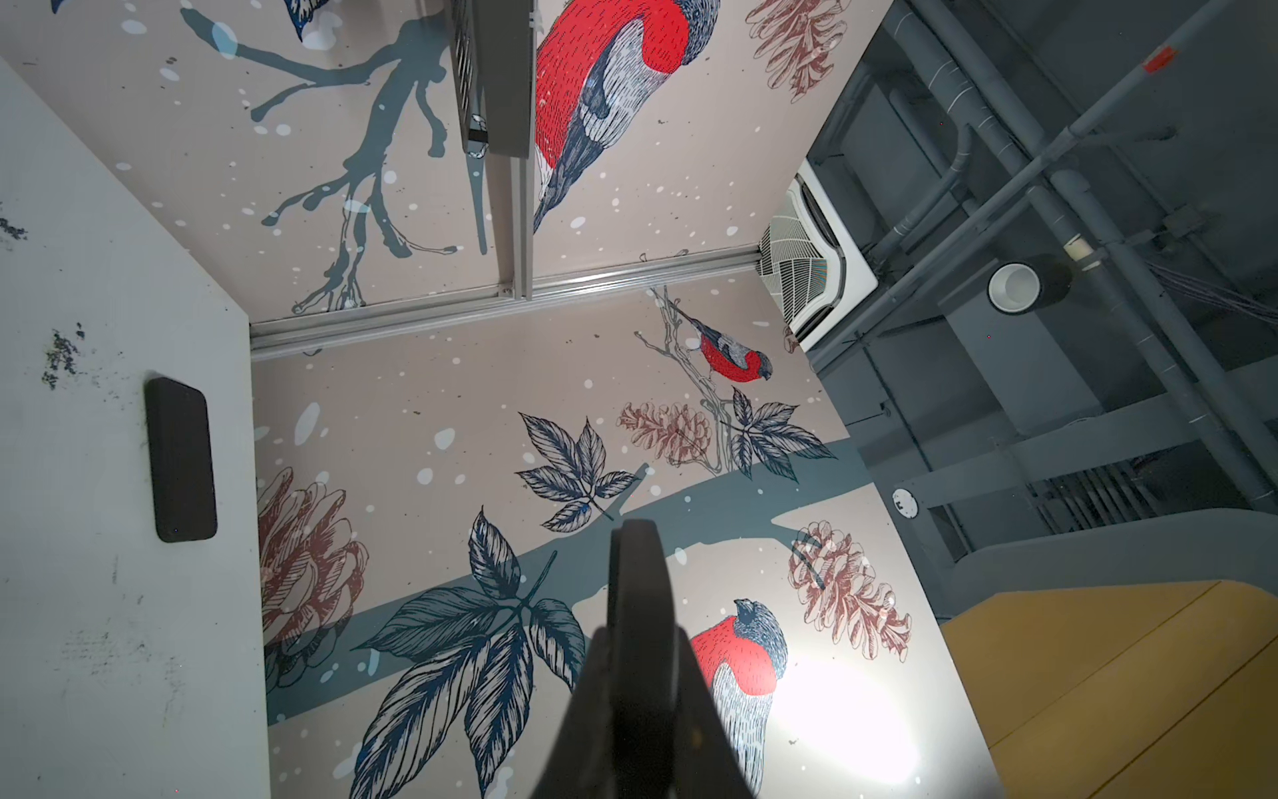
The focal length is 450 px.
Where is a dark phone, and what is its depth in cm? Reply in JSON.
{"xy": [175, 403], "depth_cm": 45.0}
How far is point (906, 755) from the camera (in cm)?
68.7
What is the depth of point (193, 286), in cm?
54.5
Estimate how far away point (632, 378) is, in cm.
82.9
